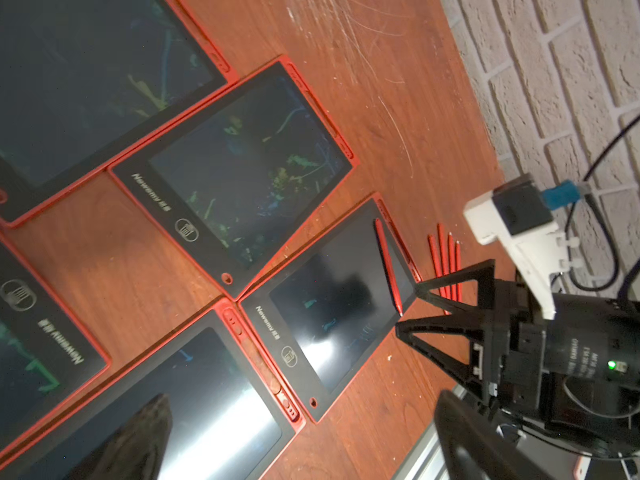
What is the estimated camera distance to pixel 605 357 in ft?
0.641

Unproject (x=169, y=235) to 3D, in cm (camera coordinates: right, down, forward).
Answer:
(-12.7, -0.3, 22.0)

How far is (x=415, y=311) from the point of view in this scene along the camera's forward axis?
0.360 m

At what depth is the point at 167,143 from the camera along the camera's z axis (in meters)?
0.229

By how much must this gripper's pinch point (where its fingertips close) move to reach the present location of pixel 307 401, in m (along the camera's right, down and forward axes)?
(-0.008, 0.098, 0.170)

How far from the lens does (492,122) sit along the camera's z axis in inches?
21.53

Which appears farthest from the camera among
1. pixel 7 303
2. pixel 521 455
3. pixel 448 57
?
pixel 448 57

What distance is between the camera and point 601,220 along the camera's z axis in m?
0.491

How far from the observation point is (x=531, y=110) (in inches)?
19.56

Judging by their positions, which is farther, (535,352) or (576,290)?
(576,290)

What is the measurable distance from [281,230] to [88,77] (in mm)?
194

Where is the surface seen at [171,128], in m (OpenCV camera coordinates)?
(-0.132, -0.092, 0.233)

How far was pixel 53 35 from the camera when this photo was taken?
7.78 inches

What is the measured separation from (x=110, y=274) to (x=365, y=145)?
30.3 centimetres

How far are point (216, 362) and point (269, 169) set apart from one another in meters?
0.177

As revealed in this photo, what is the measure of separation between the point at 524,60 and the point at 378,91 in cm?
29.1

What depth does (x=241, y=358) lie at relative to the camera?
0.774ft

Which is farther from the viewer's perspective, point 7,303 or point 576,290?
point 576,290

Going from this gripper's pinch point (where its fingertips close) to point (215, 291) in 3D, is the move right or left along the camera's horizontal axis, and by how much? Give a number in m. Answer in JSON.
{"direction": "left", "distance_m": 0.089}

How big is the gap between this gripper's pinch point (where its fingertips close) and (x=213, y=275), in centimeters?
16.7

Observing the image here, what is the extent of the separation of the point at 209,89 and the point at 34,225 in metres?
0.175

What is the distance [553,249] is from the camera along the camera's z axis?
0.202 m

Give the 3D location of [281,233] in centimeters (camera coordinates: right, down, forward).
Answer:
(-4.0, -0.5, 27.4)

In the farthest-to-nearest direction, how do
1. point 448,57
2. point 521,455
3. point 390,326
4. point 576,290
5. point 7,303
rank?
point 576,290
point 448,57
point 390,326
point 7,303
point 521,455

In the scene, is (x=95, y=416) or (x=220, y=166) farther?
(x=220, y=166)

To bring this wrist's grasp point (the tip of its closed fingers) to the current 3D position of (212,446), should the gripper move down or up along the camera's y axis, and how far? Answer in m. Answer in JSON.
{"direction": "down", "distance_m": 0.108}

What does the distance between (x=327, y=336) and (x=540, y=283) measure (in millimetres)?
184
